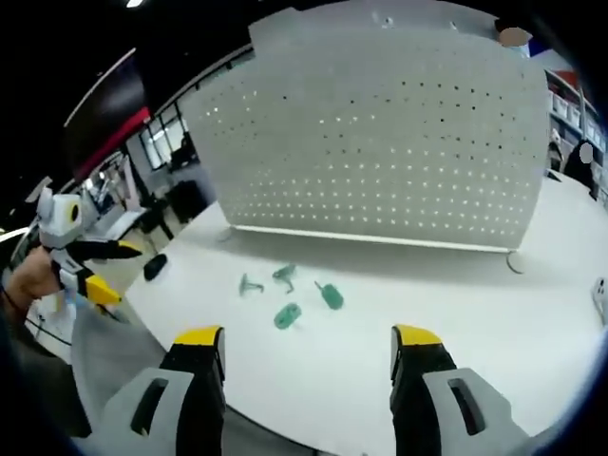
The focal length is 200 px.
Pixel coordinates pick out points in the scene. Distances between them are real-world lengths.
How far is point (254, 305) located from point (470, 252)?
1.343ft

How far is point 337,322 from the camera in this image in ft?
0.86

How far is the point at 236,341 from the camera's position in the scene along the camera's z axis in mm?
265

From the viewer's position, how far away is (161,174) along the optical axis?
3.87 meters

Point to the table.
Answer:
(494, 323)

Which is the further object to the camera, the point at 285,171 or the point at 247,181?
the point at 247,181

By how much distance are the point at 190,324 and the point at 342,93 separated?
0.46 m

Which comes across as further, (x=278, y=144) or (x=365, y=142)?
(x=278, y=144)

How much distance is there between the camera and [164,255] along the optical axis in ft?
1.59

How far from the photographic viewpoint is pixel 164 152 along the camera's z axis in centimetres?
414.2

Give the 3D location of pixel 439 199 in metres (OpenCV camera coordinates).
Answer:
(0.213, -0.056, 0.272)

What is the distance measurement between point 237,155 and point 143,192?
0.73 m

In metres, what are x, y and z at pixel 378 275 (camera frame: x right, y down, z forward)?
(0.116, 0.068, 0.312)

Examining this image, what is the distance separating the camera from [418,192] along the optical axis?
28.1cm

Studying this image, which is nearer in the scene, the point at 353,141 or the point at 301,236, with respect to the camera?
the point at 353,141

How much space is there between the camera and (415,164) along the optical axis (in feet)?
0.84

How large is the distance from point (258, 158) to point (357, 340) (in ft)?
1.14

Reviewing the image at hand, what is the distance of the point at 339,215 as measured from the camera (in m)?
0.37
